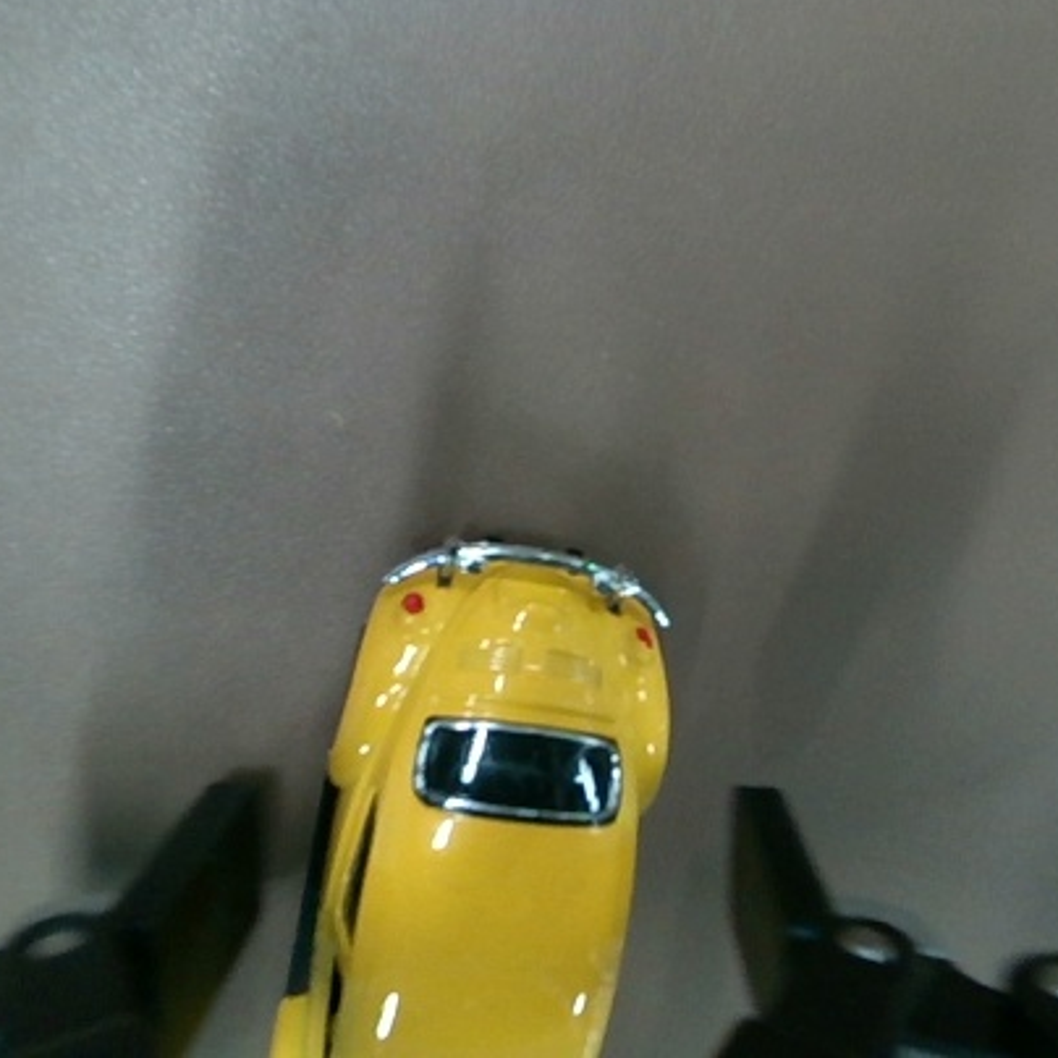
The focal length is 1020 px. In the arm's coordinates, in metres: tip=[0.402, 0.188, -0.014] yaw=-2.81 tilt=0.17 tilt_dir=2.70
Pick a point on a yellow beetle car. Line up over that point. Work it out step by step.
Yellow beetle car: pixel (504, 731)
Spot straight below the gripper: (497, 824)
Offset right in the image ≈ 0.000 m
Offset up in the image ≈ 0.035 m
Image right, in the arm's axes = (cos(yaw), sin(yaw)) = (cos(-2.81), sin(-2.81)) = (-0.946, -0.326)
Image up, in the arm's axes = (-sin(yaw), cos(yaw)) = (0.326, -0.946)
Move = offset right × image right + offset up × image up = 0.000 × (-0.946, -0.326) + 0.035 × (0.326, -0.946) = (0.011, -0.033) m
Target = tip + move = (0.402, 0.188) + (0.011, -0.033) = (0.413, 0.155) m
Length of the move = √(0.011² + (-0.033)²) = 0.035 m
Lined up already (within 0.02 m)? 0.035 ≥ 0.02, so no
